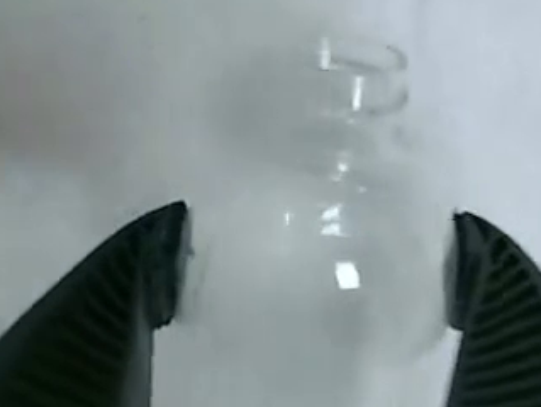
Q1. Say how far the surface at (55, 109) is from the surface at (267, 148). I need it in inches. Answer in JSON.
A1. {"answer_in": 1.5}

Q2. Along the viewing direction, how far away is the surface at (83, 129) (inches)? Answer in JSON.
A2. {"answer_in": 5.3}

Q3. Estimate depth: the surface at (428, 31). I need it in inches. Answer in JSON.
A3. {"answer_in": 4.7}

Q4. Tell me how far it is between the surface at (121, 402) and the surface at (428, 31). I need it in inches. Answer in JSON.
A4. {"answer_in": 2.8}

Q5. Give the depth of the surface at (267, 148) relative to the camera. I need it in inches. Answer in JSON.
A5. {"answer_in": 5.3}

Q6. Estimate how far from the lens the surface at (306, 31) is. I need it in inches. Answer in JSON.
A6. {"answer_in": 4.8}

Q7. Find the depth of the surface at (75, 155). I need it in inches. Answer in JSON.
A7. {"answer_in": 5.4}

